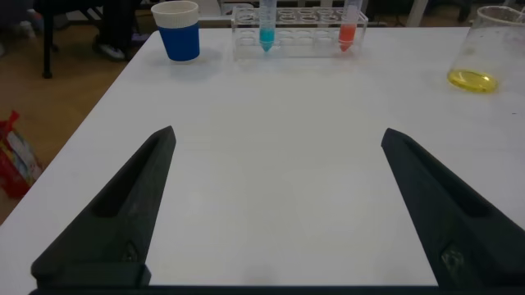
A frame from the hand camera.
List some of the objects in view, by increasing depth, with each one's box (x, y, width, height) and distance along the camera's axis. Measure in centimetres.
1. glass beaker: [448, 6, 77, 87], 36.1 cm
2. blue and white cup: [151, 1, 48, 61], 42.7 cm
3. plastic test tube: [339, 0, 24, 52], 45.6 cm
4. plastic test tube: [259, 0, 17, 52], 46.3 cm
5. clear test tube rack: [232, 7, 136, 53], 53.8 cm

